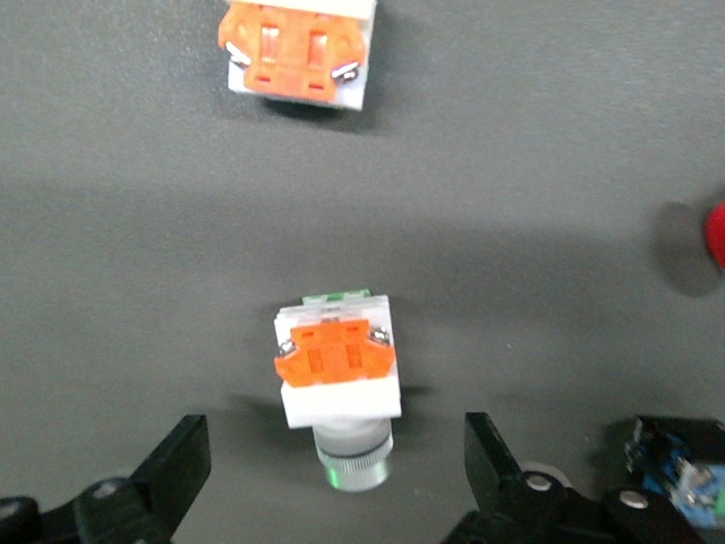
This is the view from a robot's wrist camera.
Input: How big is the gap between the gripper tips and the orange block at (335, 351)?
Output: Roughly 0.05 m.
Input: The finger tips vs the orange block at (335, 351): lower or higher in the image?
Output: Lower.
